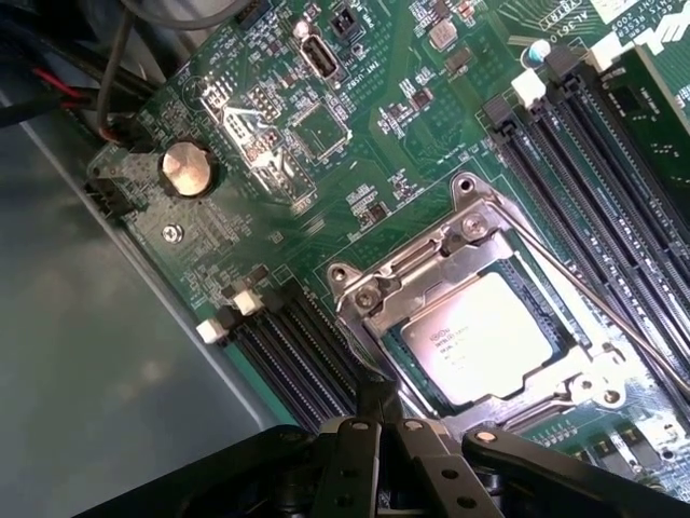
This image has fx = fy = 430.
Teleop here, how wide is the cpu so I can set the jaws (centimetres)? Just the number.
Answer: 4
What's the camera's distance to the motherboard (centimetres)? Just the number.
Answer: 16
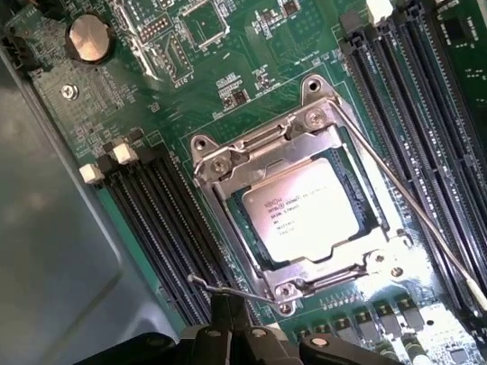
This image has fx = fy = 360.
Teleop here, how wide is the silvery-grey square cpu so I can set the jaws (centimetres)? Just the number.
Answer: 4
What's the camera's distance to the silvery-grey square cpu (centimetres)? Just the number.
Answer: 16
